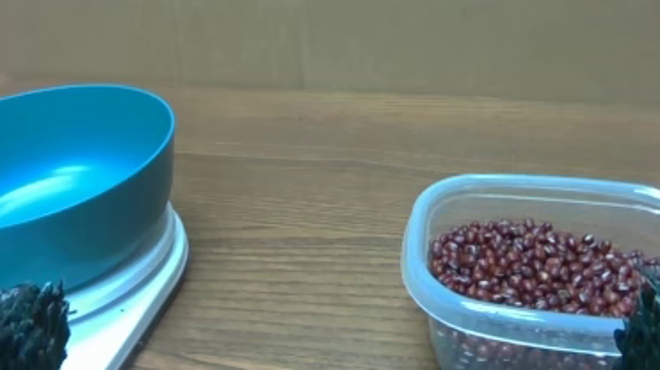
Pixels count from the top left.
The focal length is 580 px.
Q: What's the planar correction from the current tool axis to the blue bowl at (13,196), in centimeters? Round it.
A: left by 23 cm, down by 15 cm
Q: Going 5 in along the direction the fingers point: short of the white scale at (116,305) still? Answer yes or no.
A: yes
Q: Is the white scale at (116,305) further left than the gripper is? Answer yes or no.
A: yes
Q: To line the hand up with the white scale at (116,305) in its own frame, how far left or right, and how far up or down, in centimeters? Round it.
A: left by 13 cm, down by 17 cm
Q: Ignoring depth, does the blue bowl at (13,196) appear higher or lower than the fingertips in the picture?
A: higher
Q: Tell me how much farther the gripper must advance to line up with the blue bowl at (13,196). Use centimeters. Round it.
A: 25 cm
